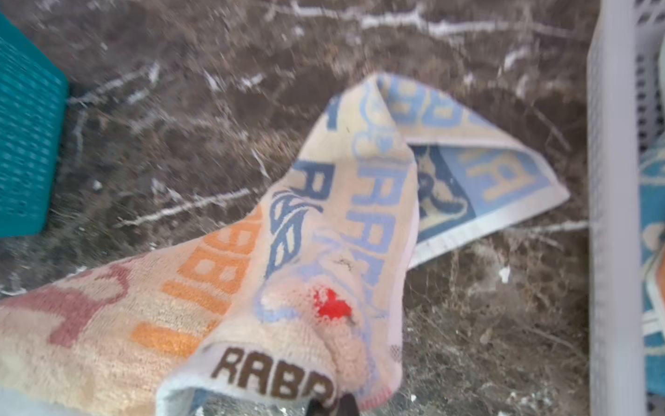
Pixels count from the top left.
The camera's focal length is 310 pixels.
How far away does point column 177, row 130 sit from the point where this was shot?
approximately 36.0cm

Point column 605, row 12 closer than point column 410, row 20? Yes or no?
yes

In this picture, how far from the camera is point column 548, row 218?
approximately 24.8cm

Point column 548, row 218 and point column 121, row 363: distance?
approximately 29.3cm

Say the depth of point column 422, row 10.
approximately 31.2cm

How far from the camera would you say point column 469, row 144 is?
approximately 26.6cm

